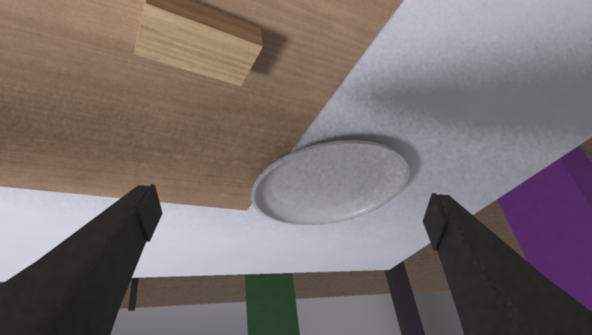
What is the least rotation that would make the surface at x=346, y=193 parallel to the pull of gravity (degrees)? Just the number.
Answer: 90
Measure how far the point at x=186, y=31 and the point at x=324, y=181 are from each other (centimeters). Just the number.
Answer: 20.7
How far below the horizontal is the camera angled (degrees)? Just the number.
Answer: 33
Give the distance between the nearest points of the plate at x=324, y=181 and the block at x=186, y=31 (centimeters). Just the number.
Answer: 8.6
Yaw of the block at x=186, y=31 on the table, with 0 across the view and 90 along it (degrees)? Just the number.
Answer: 29
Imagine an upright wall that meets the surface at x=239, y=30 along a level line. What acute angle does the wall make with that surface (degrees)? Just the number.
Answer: 0
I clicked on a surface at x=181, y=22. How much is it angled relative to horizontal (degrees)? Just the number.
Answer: 0
